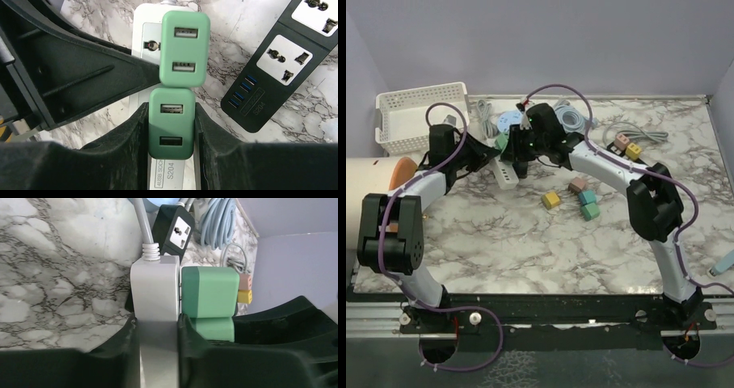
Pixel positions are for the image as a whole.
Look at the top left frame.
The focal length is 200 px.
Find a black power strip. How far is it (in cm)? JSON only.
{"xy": [301, 43], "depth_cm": 16.5}
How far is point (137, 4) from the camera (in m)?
0.32
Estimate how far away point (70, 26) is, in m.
0.16
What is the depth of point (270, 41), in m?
0.18
